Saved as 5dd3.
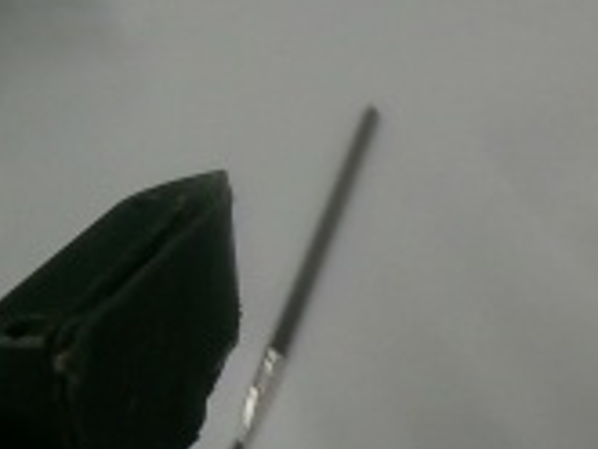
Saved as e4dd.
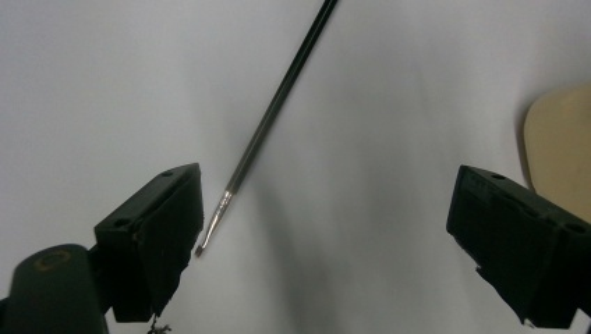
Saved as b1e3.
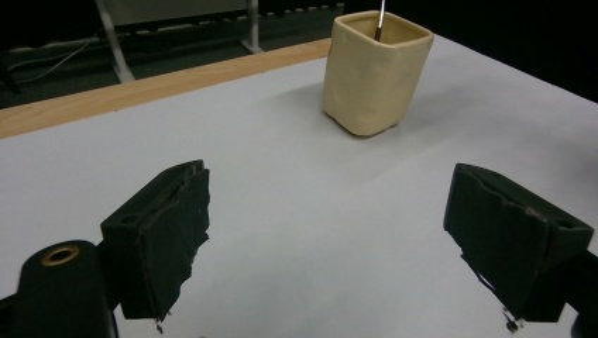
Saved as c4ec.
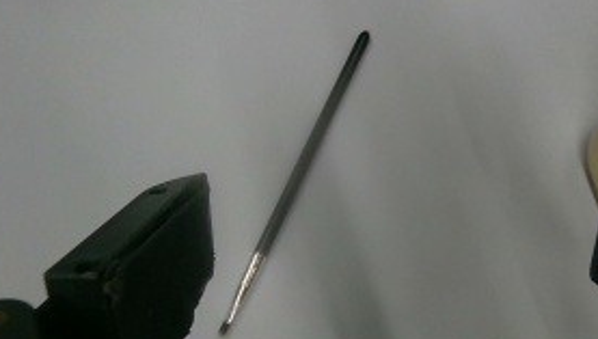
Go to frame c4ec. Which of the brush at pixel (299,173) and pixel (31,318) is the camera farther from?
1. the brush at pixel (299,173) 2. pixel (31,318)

1

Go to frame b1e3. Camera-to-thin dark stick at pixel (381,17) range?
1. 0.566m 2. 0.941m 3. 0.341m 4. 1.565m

3

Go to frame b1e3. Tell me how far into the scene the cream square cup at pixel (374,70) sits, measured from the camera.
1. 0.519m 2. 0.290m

2

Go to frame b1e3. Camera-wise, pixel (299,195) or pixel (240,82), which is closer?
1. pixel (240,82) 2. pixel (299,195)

2

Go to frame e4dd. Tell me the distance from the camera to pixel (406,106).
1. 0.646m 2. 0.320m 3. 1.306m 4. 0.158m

4

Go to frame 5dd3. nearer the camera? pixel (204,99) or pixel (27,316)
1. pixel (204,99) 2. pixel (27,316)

2

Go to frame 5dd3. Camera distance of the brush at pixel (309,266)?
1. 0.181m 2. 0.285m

2

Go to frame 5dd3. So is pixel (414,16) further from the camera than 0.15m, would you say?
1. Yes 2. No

1

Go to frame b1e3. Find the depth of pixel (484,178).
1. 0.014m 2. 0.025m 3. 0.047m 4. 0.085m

4

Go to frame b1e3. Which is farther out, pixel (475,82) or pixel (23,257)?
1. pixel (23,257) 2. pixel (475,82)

2

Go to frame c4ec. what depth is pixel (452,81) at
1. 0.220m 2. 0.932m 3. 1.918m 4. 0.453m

1

